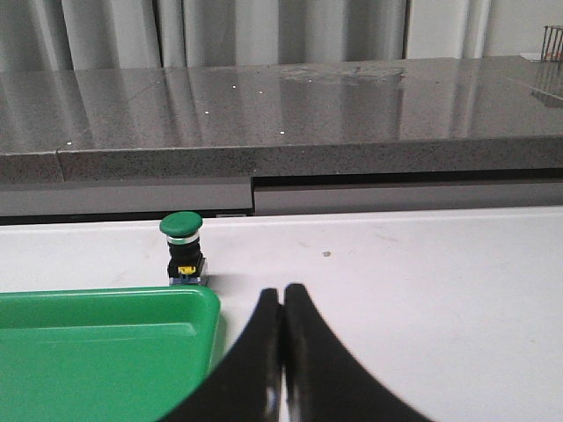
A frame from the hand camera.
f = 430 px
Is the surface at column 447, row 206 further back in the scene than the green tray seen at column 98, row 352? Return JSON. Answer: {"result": true}
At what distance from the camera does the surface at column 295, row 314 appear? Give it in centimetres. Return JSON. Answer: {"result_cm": 9.5}
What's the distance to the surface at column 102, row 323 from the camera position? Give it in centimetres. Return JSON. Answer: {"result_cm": 38.5}
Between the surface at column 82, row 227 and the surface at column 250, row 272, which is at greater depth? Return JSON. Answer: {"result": "surface at column 82, row 227"}
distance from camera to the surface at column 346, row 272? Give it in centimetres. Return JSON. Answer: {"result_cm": 44.9}
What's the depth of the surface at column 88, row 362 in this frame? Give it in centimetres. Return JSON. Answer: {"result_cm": 34.9}
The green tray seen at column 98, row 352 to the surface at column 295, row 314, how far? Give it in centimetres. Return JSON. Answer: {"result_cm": 31.9}
